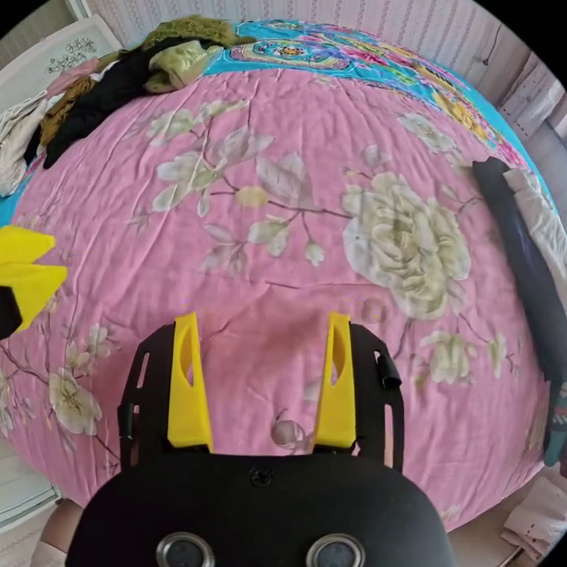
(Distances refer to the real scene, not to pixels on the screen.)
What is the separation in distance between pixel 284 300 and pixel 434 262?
15.9cm

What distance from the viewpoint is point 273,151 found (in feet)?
0.72

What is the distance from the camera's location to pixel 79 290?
152 millimetres

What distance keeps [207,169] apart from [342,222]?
0.509 ft

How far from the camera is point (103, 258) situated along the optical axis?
16.3cm

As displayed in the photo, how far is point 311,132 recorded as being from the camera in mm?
232

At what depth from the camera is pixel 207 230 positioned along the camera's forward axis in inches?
7.35

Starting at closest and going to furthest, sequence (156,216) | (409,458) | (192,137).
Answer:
(409,458) → (156,216) → (192,137)

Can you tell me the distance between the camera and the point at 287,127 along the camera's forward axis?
233 millimetres

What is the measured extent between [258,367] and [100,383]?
0.15 metres

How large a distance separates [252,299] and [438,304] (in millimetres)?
174

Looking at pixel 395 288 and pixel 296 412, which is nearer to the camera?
pixel 296 412

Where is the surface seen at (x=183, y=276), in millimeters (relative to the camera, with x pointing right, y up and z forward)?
(-87, 8, 171)

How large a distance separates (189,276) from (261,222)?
0.08 m

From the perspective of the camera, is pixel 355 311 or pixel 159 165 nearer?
pixel 355 311

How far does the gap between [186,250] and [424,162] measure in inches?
12.38

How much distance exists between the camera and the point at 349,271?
0.602ft

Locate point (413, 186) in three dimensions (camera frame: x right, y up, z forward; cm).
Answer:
(15.6, 12.0, 21.5)

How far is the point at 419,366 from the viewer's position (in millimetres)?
154

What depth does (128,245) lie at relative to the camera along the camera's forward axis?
173 mm

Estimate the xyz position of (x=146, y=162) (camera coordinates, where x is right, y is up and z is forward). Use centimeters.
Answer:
(-16.5, 16.0, 20.7)

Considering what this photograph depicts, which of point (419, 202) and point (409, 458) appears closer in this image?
point (409, 458)

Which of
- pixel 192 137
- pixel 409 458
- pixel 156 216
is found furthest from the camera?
pixel 192 137
